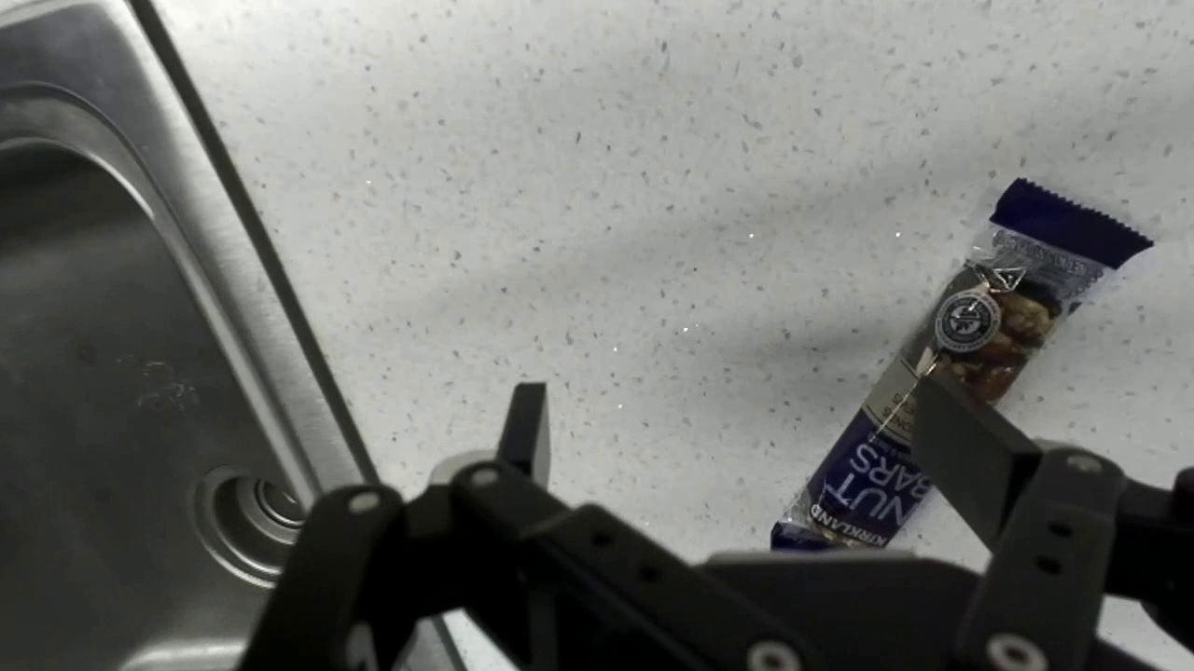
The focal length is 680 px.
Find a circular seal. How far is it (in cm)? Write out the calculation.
Pixel: (967, 313)
Opposite edges: (967, 290), (967, 351)
Span in pixels = 351 - 290 = 61 px
Physical span ~ 1.9 cm
Distance = focal length * physical span / span in pixels = 680 * 1.9 / 61 = 21.2 cm
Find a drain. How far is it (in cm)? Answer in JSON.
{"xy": [250, 515], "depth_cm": 55.5}
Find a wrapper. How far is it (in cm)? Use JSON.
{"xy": [1050, 245], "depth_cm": 20.7}
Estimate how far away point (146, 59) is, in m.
0.244
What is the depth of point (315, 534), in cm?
9.9
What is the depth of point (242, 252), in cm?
27.0
